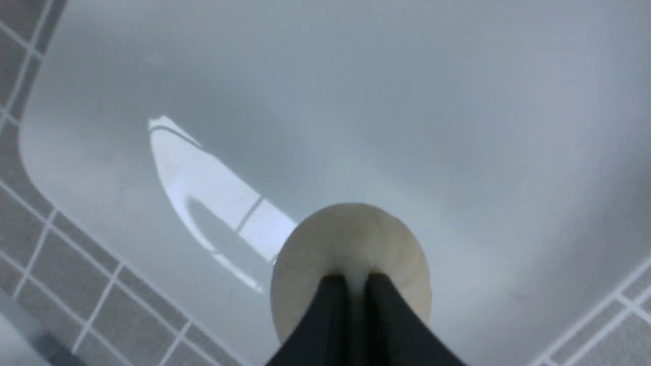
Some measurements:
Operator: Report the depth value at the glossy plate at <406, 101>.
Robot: ~19.6 centimeters
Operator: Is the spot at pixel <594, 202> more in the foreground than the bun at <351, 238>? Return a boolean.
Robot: false
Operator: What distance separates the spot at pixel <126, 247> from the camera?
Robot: ~26.4 centimeters
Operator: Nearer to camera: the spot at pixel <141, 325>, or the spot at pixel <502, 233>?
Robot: the spot at pixel <502, 233>
